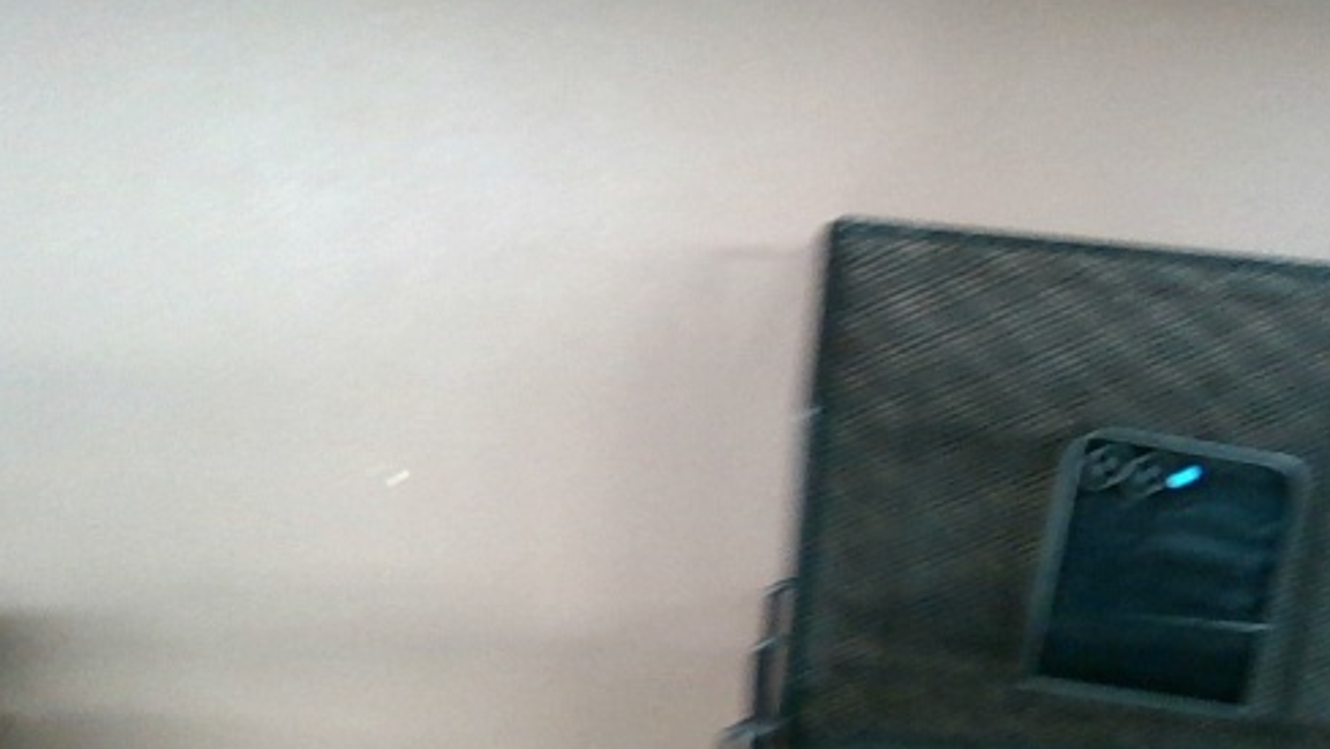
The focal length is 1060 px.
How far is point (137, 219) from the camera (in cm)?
38.7
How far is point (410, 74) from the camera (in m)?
0.376
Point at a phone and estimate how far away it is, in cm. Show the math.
Pixel: (1173, 535)
Edge pixels: (1146, 692), (1188, 440)
Apparent size = sqrt((1188 - 1146)^2 + (692 - 440)^2) = 255 px
Real size ≈ 8.1 cm
Distance from the camera = focal length * real size / apparent size = 1060 * 8.1 / 255 = 33.7 cm
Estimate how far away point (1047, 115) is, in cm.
37.7
